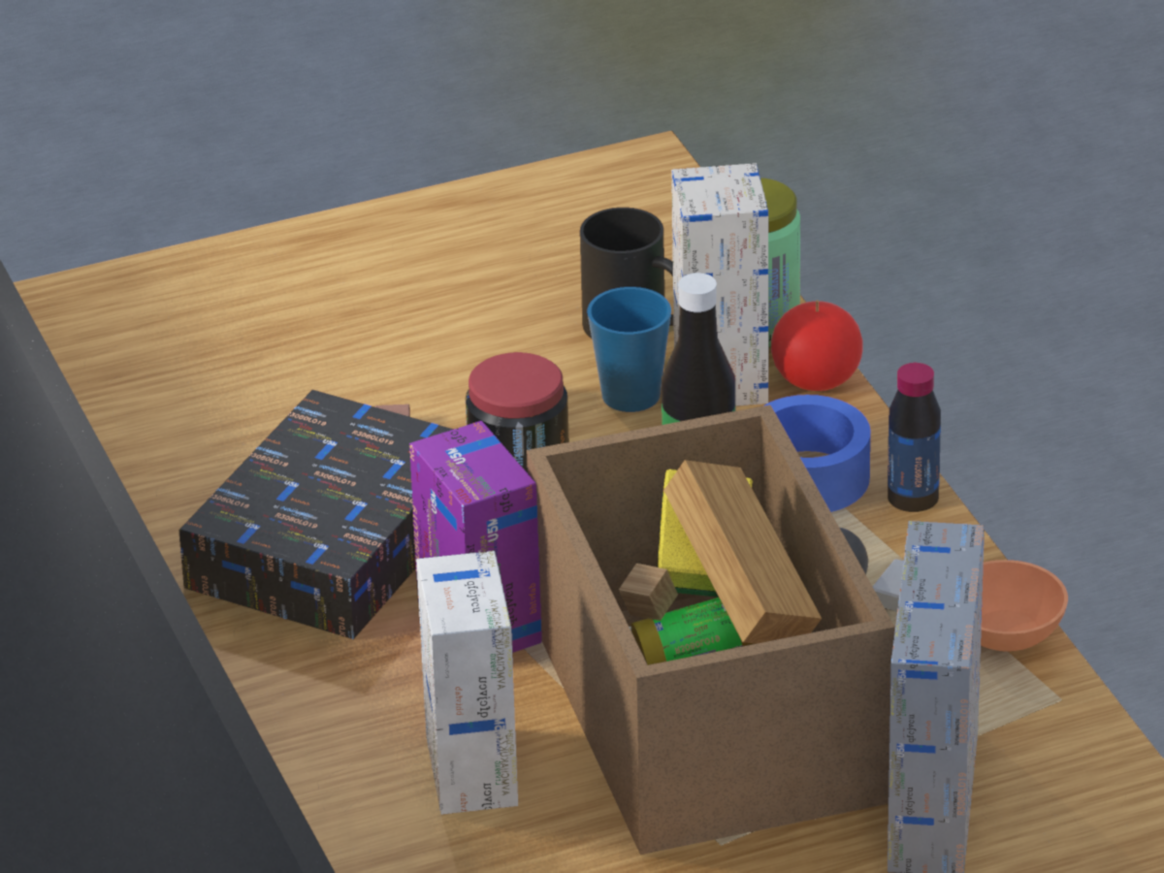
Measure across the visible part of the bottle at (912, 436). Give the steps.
Physical size ~ 4.2 cm
Edges: (889, 436), (940, 438)
Size in pixels = sqrt((940 - 889)**2 + (438 - 436)**2) = 51 px
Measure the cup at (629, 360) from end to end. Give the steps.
Physical size ~ 10.5 cm
Edges: (629, 287), (629, 411)
Size in pixels = 411 - 287 = 124 px
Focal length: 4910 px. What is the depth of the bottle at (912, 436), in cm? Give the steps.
Depth = focal length * physical size / size in pixels = 4910 * 4.2 / 51 = 404.4 cm
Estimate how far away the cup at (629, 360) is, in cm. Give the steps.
Depth = focal length * physical size / size in pixels = 4910 * 10.5 / 124 = 415.8 cm
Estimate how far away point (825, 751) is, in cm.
369.4
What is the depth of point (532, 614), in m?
3.89
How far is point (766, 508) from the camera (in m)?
3.90
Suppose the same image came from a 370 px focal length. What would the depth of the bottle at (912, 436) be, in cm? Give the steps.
Depth = focal length * physical size / size in pixels = 370 * 4.2 / 51 = 30.5 cm
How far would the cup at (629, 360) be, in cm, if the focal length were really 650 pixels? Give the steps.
Depth = focal length * physical size / size in pixels = 650 * 10.5 / 124 = 55.0 cm
